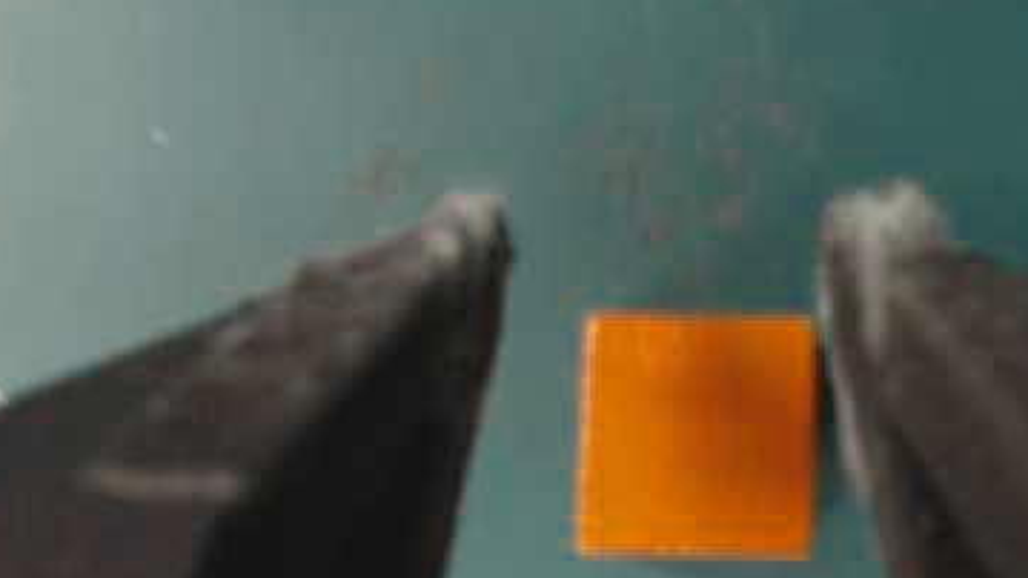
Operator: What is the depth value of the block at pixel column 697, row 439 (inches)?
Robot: Roughly 7.6 inches
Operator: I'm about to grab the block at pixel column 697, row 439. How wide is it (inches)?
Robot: Roughly 1.0 inches
